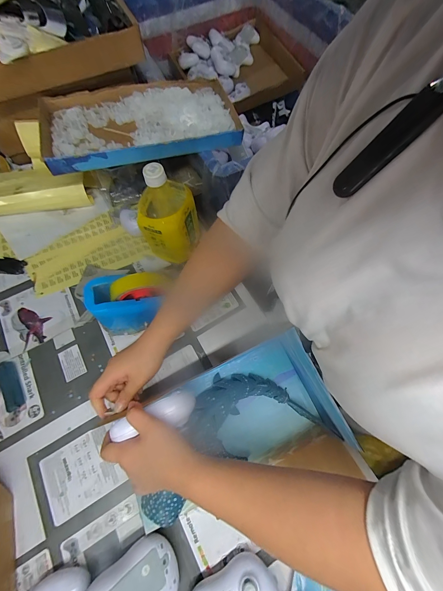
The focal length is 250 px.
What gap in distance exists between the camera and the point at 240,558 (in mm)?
338

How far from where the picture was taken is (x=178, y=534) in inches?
14.42

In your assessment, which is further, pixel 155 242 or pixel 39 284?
pixel 39 284

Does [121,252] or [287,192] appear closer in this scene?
[287,192]

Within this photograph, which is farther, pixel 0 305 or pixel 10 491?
pixel 0 305

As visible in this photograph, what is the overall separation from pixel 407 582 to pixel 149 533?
0.295 metres

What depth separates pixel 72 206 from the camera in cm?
55.5

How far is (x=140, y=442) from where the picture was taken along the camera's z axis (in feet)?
0.915

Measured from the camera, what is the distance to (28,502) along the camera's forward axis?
38.1 centimetres

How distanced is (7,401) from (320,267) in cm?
53.0

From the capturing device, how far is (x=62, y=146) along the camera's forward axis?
46.0 centimetres

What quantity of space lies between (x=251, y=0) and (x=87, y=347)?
4.424 feet

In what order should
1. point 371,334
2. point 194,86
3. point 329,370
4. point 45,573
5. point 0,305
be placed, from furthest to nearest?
1. point 194,86
2. point 0,305
3. point 45,573
4. point 329,370
5. point 371,334

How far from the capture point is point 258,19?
3.064ft

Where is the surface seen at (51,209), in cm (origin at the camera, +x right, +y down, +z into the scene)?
(-38.0, -19.3, 54.9)

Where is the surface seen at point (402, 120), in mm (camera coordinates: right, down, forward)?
(104, -101, 144)

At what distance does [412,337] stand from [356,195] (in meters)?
0.094

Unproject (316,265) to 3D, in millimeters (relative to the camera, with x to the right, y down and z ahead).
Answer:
(73, -24, 195)

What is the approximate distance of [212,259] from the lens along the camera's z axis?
1.057ft

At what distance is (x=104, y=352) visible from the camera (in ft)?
1.512

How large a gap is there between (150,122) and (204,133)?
0.125m

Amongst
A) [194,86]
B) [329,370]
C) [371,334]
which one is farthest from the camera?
[194,86]

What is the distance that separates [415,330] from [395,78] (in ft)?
0.494
